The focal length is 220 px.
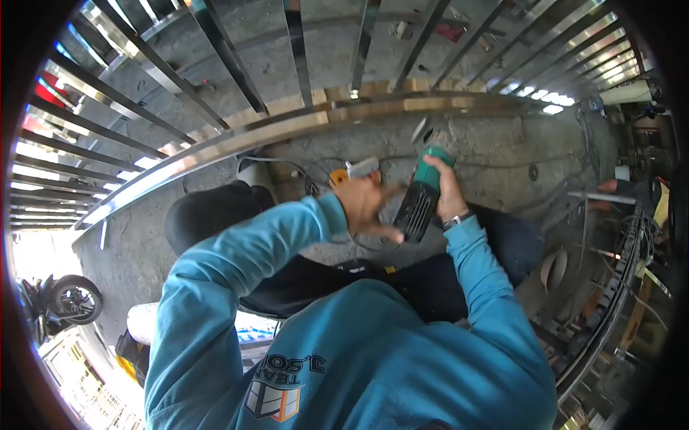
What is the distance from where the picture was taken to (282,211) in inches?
12.76

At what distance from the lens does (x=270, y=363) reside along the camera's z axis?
0.569 ft

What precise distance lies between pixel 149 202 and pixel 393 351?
1.11 meters

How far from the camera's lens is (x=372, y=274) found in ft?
2.28

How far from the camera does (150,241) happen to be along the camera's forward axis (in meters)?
0.75

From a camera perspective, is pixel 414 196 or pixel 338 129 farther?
pixel 338 129

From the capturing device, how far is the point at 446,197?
38.7 centimetres

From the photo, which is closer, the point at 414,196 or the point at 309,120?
the point at 414,196

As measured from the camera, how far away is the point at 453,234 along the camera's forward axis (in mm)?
381

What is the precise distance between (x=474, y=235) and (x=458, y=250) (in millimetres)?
41

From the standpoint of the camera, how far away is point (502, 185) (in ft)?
2.95

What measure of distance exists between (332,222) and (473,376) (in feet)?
0.95

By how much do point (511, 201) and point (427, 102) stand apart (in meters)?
0.73

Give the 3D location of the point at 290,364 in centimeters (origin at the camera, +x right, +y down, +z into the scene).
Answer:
(-5.9, 15.0, 18.2)

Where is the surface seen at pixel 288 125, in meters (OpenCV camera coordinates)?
(-0.239, -0.361, 0.802)

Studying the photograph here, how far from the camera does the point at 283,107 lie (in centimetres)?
57.6

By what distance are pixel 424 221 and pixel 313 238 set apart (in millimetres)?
198

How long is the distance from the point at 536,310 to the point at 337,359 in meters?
1.75

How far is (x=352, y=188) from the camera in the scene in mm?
353

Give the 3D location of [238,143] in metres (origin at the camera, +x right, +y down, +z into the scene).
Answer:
(-0.673, -0.445, 1.177)
